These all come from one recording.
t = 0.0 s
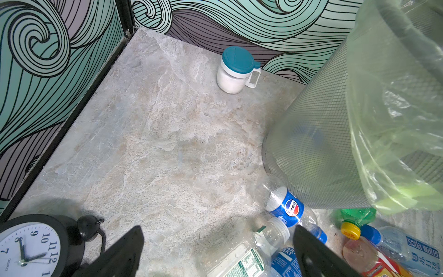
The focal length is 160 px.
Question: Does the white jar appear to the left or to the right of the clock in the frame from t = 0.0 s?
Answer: Right.

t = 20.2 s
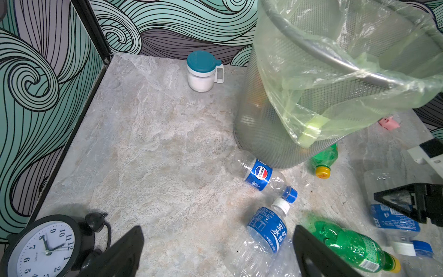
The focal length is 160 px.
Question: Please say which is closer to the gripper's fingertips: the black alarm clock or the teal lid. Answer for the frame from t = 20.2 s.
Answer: The black alarm clock.

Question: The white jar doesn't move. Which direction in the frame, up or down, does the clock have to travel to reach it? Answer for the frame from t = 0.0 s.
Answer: Up.

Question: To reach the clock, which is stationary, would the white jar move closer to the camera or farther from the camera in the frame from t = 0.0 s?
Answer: Closer.

